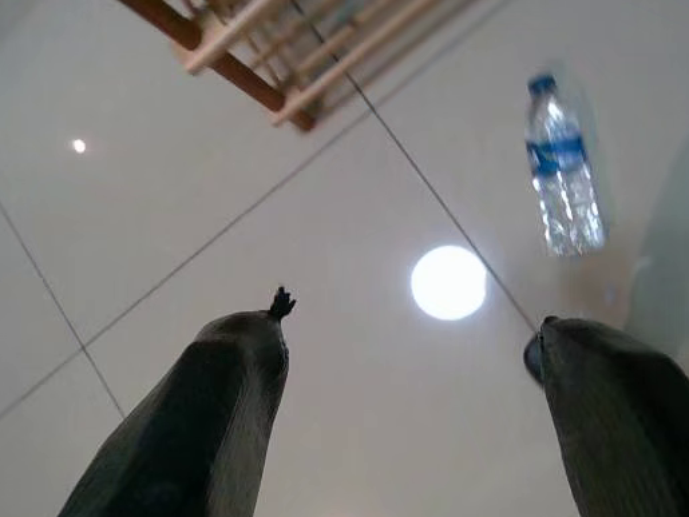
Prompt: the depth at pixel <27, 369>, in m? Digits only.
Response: 0.955

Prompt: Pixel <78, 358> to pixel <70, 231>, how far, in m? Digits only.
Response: 0.212

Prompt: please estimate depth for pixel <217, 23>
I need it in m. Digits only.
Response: 0.465

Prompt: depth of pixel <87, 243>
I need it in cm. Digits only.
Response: 90.3

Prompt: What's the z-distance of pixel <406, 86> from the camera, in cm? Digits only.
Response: 70.3

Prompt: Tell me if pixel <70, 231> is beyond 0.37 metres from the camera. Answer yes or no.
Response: yes

